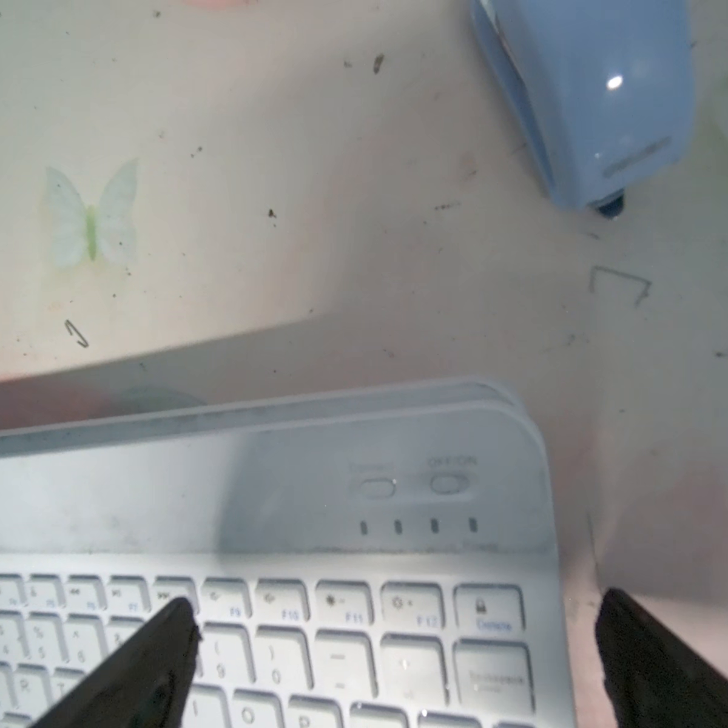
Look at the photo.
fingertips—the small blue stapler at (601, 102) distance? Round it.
Looks like 10 cm.
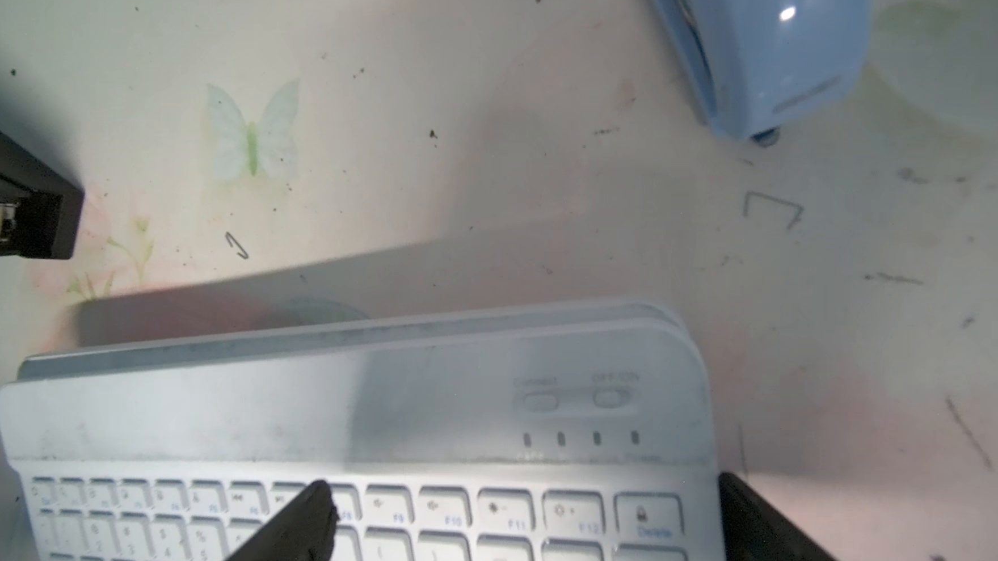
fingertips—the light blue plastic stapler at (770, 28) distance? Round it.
Looks like 10 cm.
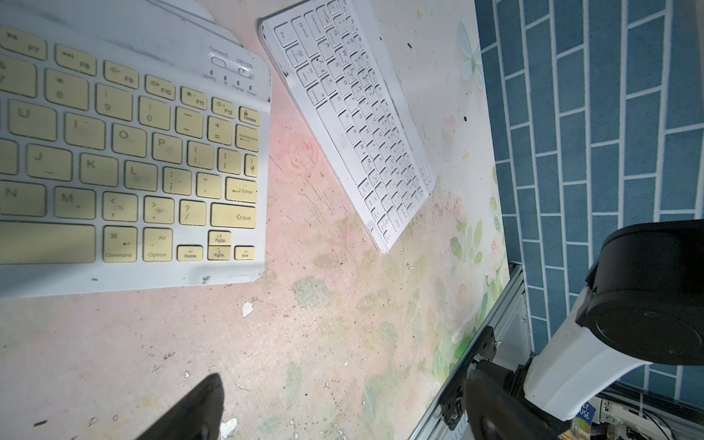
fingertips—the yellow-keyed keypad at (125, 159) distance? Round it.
Looks like 16 cm.
